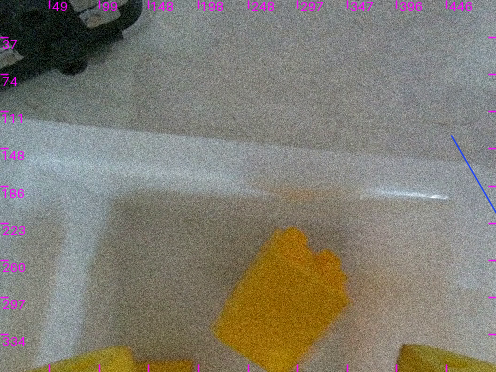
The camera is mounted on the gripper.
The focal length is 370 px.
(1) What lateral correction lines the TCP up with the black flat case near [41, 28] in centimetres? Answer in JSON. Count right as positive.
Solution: {"right_cm": -7.5}
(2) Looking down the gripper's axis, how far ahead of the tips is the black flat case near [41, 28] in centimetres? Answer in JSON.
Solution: {"result_cm": 7.3}
